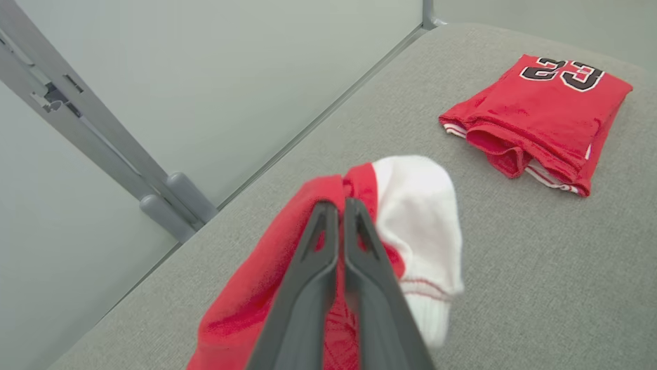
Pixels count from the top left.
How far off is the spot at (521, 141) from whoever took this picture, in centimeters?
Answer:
around 37.9 cm
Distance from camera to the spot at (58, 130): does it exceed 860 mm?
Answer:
no
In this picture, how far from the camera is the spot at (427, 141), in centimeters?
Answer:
around 45.6 cm
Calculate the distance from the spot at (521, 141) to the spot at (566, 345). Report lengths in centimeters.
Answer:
around 21.0 cm
